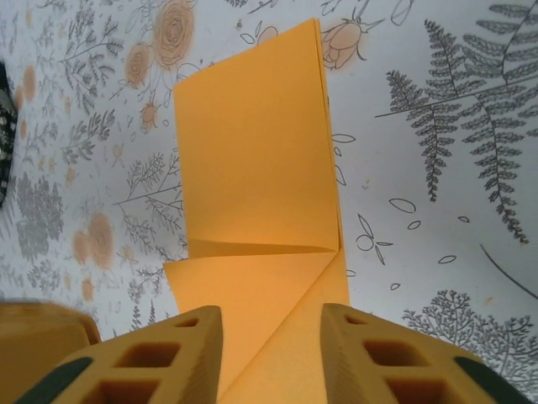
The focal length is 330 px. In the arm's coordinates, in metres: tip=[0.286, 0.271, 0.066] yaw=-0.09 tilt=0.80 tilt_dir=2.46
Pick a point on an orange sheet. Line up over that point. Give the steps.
Orange sheet: pixel (266, 261)
Spot straight below the gripper: (355, 280)
Offset right in the image ≈ -0.044 m
Offset up in the image ≈ 0.002 m
Image right, in the arm's axes = (cos(yaw), sin(yaw)) = (cos(-0.09), sin(-0.09)) = (0.996, -0.090)
Image up, in the arm's axes = (-sin(yaw), cos(yaw)) = (0.090, 0.996)
Move = offset right * image right + offset up * image up = -0.044 * (0.996, -0.090) + 0.002 * (0.090, 0.996) = (-0.044, 0.006) m
New position = tip + move = (0.286, 0.271) + (-0.044, 0.006) = (0.242, 0.277) m
Length of the move = sqrt((-0.044)^2 + 0.006^2) = 0.044 m
Lined up already (within 0.02 m)? 0.044 >= 0.02, so no
